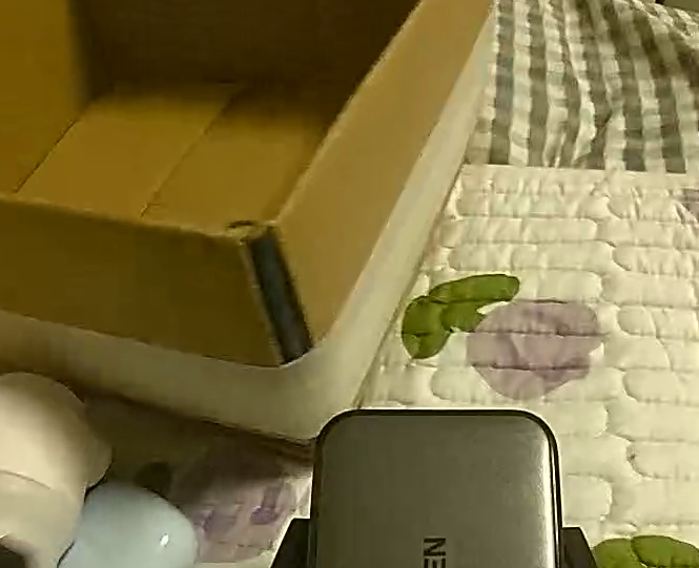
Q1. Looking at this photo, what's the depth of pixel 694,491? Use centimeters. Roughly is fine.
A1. Looks like 16 centimeters.

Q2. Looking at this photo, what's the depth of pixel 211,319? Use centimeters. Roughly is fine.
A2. Looks like 13 centimeters.

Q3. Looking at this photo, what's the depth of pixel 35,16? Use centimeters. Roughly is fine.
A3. Looks like 27 centimeters.

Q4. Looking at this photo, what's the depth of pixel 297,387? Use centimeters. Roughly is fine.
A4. Looks like 15 centimeters.

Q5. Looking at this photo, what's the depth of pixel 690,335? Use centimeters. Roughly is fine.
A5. Looks like 20 centimeters.

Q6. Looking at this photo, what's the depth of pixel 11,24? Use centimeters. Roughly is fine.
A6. Looks like 26 centimeters.

